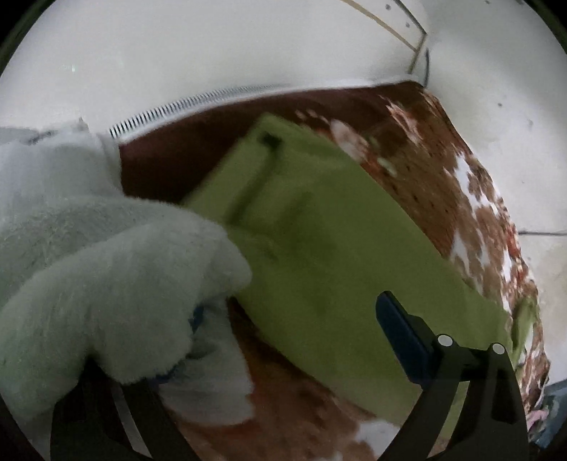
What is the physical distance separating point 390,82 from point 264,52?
1.499ft

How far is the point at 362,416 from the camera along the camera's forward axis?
129 millimetres

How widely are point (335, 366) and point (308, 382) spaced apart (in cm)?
2.2

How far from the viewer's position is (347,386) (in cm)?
12.7

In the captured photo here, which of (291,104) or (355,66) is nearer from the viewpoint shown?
(291,104)

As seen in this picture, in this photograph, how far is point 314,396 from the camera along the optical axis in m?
0.122

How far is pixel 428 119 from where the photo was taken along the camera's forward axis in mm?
452

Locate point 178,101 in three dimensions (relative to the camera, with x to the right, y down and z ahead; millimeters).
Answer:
(-106, -130, 175)

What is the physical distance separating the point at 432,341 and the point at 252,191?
0.131m

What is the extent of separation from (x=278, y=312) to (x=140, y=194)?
0.394 feet

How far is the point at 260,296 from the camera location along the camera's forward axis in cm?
12.6

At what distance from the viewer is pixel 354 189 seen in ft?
0.595

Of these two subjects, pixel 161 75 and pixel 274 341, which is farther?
pixel 161 75

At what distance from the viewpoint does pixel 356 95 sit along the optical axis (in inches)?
13.13

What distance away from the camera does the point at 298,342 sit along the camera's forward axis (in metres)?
0.125

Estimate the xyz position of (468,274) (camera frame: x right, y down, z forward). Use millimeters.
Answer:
(343, 81, 296)

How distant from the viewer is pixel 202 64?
0.554 feet

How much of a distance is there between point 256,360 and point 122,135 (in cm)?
19.9

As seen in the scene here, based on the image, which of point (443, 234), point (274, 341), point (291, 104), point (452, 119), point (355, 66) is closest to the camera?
point (274, 341)

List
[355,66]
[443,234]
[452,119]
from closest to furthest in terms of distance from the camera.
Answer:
[443,234]
[355,66]
[452,119]

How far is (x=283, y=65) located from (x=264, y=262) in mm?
265

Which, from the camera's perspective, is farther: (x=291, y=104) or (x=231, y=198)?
(x=291, y=104)

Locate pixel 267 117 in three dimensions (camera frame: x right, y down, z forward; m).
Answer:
(-0.015, -0.102, 0.180)
